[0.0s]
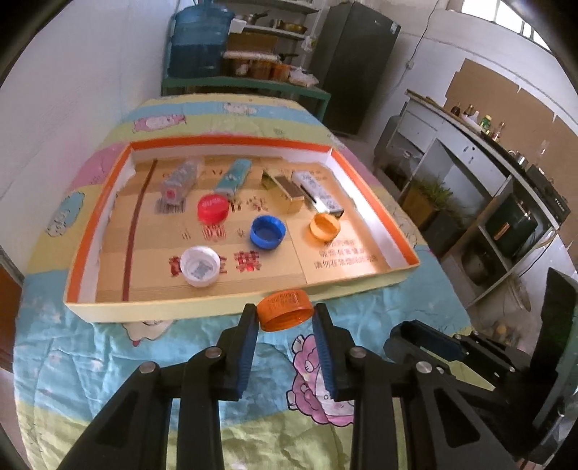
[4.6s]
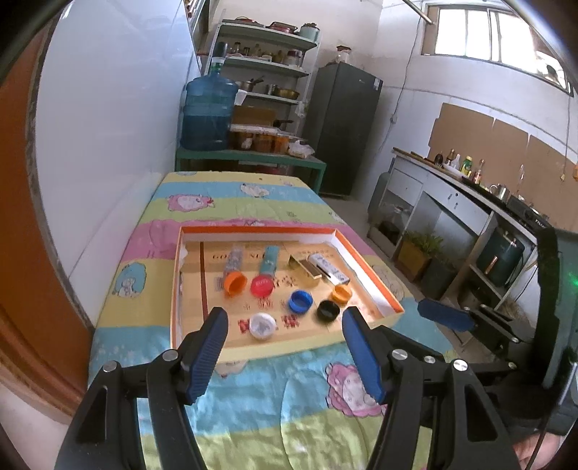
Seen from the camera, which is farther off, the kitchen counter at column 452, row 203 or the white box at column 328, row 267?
The kitchen counter.
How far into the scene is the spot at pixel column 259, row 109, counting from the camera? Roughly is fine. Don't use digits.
One hundred two centimetres.
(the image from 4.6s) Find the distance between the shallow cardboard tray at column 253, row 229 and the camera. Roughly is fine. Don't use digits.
Thirty-eight centimetres.
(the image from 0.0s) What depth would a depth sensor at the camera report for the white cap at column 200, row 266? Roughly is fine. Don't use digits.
Sixteen centimetres.
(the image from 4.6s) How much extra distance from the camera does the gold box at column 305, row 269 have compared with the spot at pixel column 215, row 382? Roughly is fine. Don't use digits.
Fifteen centimetres.
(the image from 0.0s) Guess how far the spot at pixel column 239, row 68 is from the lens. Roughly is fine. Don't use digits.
Seventy-four centimetres.
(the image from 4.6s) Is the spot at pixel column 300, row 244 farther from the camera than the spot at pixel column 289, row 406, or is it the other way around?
The spot at pixel column 300, row 244.
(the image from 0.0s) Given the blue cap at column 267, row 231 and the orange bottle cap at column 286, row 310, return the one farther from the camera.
The blue cap.
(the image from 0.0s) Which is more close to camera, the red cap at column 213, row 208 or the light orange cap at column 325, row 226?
The red cap.
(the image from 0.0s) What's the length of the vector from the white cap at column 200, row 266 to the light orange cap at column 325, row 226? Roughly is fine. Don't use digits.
Thirteen centimetres.
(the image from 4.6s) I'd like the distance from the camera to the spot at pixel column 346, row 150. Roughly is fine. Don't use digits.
Two hundred eight centimetres.
